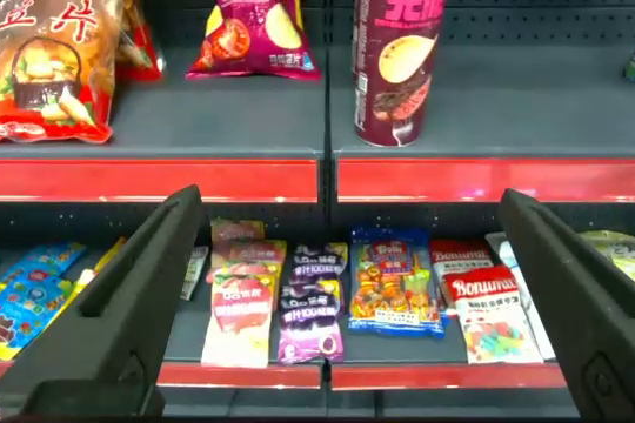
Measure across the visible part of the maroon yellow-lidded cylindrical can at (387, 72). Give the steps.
True size ≈ 6.2 cm
Opposite edges: (357, 71), (431, 74)
Size in the image = √((431 - 357)² + (74 - 71)²) = 74 px
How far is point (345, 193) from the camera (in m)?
0.353
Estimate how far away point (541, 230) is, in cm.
10.1
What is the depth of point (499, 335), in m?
0.640
